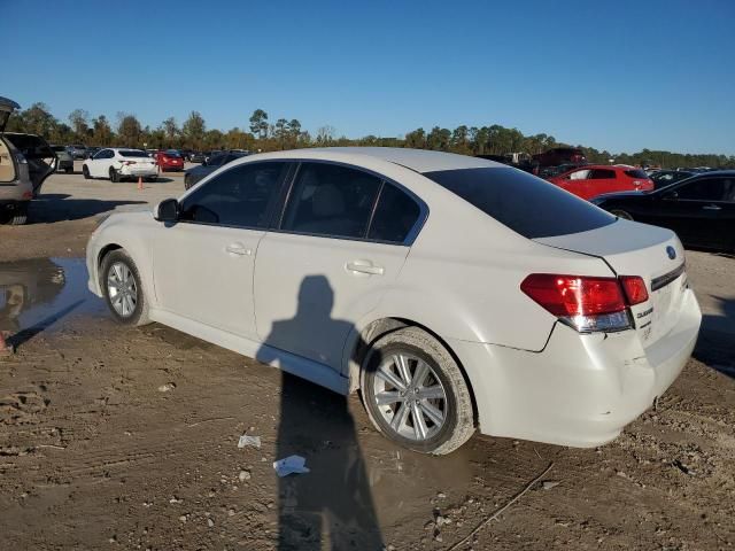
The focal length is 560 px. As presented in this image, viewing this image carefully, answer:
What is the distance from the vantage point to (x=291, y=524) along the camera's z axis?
2596 mm

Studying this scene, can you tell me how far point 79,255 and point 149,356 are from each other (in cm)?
532

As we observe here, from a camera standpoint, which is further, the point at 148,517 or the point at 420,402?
the point at 420,402

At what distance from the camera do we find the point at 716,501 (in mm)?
2816

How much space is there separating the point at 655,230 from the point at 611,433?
54.8 inches

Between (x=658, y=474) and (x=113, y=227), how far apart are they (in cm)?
460

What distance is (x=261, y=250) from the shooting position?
378 centimetres

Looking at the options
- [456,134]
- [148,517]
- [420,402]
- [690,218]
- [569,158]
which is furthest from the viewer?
[456,134]

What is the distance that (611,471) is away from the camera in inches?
121

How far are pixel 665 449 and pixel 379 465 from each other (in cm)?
169

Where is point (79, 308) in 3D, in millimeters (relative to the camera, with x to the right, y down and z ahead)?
(-2979, 339, 5844)

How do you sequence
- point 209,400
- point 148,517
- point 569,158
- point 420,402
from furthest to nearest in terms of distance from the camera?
point 569,158 > point 209,400 > point 420,402 > point 148,517

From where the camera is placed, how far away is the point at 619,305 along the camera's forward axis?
2.61 meters

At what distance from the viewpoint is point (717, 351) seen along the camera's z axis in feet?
16.2

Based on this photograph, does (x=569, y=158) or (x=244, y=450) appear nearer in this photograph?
(x=244, y=450)

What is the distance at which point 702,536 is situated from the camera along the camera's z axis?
256cm

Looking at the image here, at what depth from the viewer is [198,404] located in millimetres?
3758

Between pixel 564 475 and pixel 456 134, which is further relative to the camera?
pixel 456 134

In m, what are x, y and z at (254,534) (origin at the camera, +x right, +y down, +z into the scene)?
(-0.51, 1.16, 2.52)

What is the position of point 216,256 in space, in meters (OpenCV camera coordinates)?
(-1.09, -0.14, 4.07)

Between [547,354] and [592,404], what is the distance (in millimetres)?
308

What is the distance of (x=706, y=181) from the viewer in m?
10.3

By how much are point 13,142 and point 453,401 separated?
38.6ft
